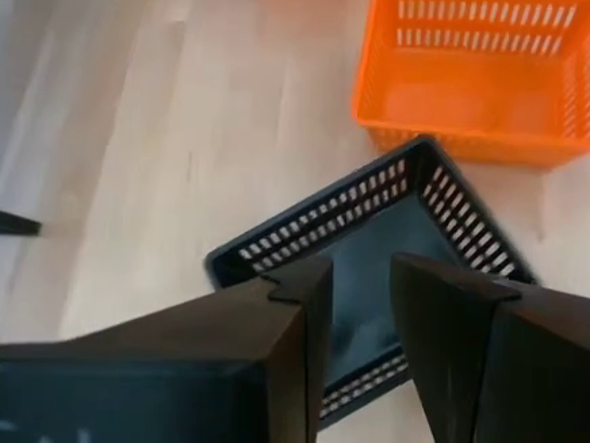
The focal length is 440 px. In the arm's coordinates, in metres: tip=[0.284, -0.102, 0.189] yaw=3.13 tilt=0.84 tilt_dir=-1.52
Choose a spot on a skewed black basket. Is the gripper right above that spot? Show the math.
Skewed black basket: at (402, 206)
Going straight down, the gripper lands at: (354, 375)
Offset right in the image ≈ 0.037 m
Offset up in the image ≈ 0.108 m
Image right, in the arm's axes = (cos(yaw), sin(yaw)) = (cos(3.13), sin(3.13)) = (-1.000, 0.012)
Image up, in the arm's axes = (-sin(yaw), cos(yaw)) = (-0.012, -1.000)
Move = offset right * image right + offset up * image up = 0.037 * (-1.000, 0.012) + 0.108 * (-0.012, -1.000) = (-0.038, -0.108) m
Target = tip + move = (0.284, -0.102) + (-0.038, -0.108) = (0.246, -0.210) m
Distance to move = sqrt((-0.038)^2 + (-0.108)^2) = 0.114 m
Lined up (within 0.02 m)? 0.114 >= 0.02, so no
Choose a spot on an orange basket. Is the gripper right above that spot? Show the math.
Orange basket: at (490, 65)
Going straight down, the gripper lands at: (354, 375)
Offset right in the image ≈ 0.113 m
Offset up in the image ≈ 0.221 m
Image right, in the arm's axes = (cos(yaw), sin(yaw)) = (cos(3.13), sin(3.13)) = (-1.000, 0.012)
Image up, in the arm's axes = (-sin(yaw), cos(yaw)) = (-0.012, -1.000)
Move = offset right * image right + offset up * image up = 0.113 * (-1.000, 0.012) + 0.221 * (-0.012, -1.000) = (-0.116, -0.220) m
Target = tip + move = (0.284, -0.102) + (-0.116, -0.220) = (0.168, -0.322) m
Distance to move = sqrt((-0.116)^2 + (-0.220)^2) = 0.249 m
Lined up (within 0.02 m)? 0.249 >= 0.02, so no
